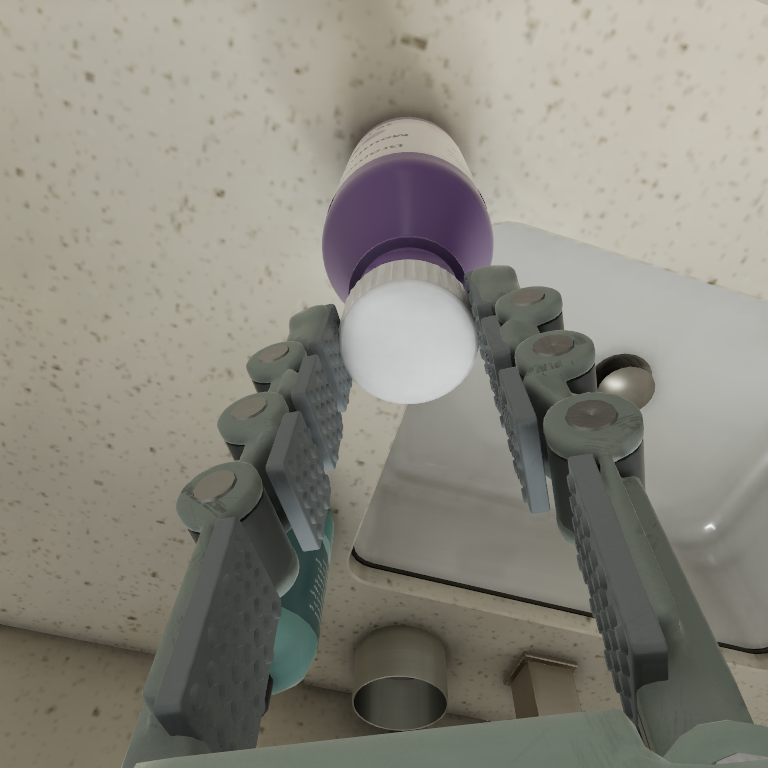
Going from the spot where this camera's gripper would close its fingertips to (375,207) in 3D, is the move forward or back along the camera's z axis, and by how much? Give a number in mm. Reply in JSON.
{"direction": "forward", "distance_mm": 43}

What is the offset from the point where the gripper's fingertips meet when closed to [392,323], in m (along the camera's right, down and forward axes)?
(-0.004, -0.008, 0.003)

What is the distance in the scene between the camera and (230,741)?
76mm

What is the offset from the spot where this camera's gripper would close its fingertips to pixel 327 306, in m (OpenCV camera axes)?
(-0.022, -0.014, 0.013)

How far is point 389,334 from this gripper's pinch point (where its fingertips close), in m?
0.008

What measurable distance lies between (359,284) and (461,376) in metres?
0.04

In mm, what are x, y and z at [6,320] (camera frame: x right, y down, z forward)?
(-251, -42, 385)

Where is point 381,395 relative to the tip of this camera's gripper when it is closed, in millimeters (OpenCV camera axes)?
(-7, 11, 14)

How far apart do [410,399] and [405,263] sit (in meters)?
0.04

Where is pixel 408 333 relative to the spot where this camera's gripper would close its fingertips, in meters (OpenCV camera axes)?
(0.000, -0.006, 0.004)

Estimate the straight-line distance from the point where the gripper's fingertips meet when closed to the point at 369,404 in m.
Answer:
0.26

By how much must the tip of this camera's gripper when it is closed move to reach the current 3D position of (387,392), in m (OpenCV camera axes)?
(-0.005, 0.010, 0.014)

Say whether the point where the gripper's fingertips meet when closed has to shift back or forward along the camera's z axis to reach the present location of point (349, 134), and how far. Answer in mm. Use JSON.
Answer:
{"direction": "forward", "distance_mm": 170}

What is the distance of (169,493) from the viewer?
460 mm

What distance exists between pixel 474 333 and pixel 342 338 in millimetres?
35

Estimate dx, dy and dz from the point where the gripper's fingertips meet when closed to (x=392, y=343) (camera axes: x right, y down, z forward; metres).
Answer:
(-0.004, -0.003, 0.006)

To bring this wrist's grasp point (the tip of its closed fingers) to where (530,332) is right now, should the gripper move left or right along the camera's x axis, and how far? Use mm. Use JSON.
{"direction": "right", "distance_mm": 25}

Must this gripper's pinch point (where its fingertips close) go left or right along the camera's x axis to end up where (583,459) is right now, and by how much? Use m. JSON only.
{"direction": "right", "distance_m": 0.023}

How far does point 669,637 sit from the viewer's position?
0.203ft

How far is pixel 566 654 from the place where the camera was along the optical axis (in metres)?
0.55
